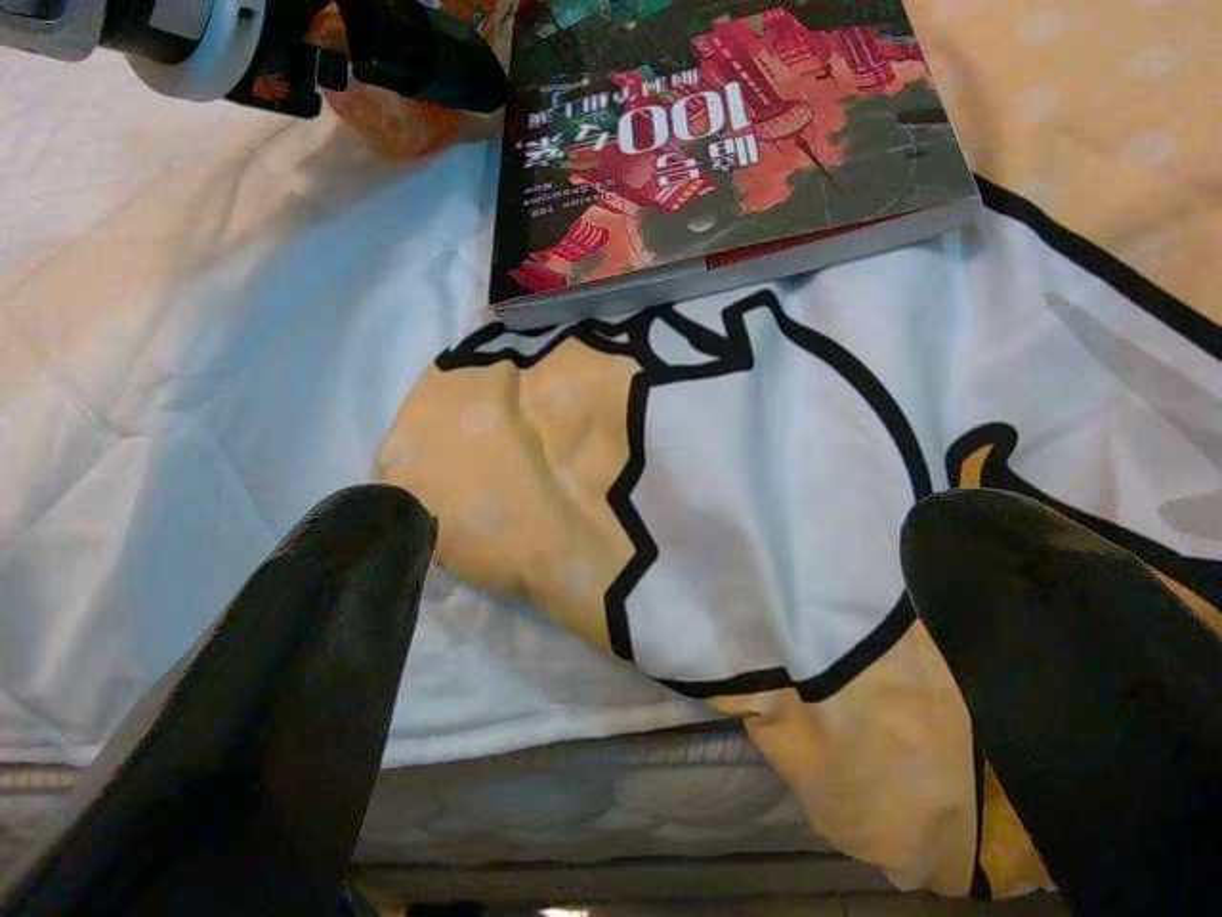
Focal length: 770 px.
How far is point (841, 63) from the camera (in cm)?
24.5
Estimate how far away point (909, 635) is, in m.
0.191
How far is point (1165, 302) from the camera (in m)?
0.196
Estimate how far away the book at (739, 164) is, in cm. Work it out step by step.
True size ~ 15.0 cm
Endpoints: (501, 164), (965, 164)
Size in pixels = 965 - 501 = 464 px
Depth = focal length * true size / size in pixels = 770 * 15.0 / 464 = 24.9 cm
